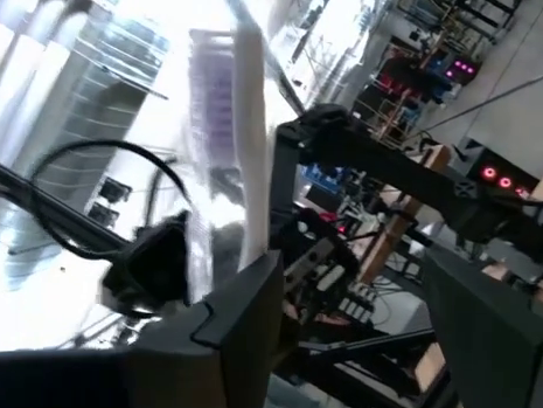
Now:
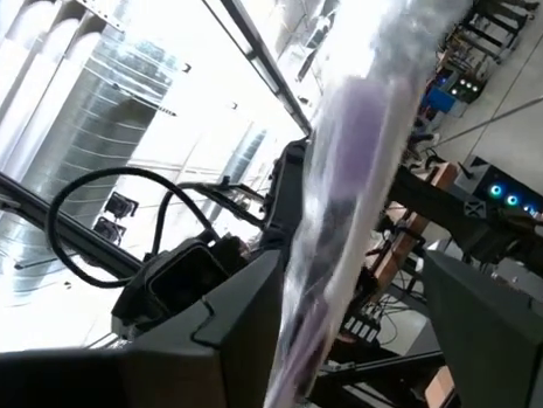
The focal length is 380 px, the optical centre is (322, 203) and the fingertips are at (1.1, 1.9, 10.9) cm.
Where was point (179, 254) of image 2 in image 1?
[156, 235]
